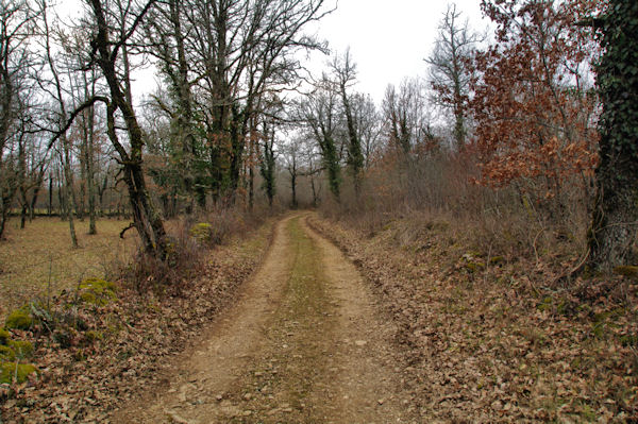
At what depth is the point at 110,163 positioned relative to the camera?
41.6 meters

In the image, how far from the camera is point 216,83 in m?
17.4

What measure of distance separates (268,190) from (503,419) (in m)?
38.1

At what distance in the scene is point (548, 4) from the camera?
6.64m

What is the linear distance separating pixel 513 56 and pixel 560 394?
6.44m

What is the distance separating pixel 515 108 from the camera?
22.6ft

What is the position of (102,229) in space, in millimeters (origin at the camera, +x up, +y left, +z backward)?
(-1510, 19203, -29234)

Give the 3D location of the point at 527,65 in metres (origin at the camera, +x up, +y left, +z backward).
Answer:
(3.03, -4.31, -6.80)

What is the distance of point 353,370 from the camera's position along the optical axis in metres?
4.73

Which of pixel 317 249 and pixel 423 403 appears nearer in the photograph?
pixel 423 403

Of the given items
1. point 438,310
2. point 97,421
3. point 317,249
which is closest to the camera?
point 97,421

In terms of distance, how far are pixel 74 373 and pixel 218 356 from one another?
1873mm

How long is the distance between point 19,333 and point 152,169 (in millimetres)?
19801

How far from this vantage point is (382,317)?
6574 millimetres

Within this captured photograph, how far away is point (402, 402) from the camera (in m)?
3.99

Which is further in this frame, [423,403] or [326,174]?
[326,174]

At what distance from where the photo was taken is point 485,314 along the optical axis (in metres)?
5.48

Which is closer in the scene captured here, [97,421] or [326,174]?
[97,421]

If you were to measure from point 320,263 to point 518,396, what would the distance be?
831cm

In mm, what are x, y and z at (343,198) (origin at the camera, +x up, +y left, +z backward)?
(1043, -1885, -24844)

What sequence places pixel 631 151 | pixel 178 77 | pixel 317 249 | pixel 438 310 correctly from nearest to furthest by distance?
pixel 631 151
pixel 438 310
pixel 317 249
pixel 178 77

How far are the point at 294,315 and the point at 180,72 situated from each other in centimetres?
1392

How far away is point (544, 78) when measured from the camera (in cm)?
702
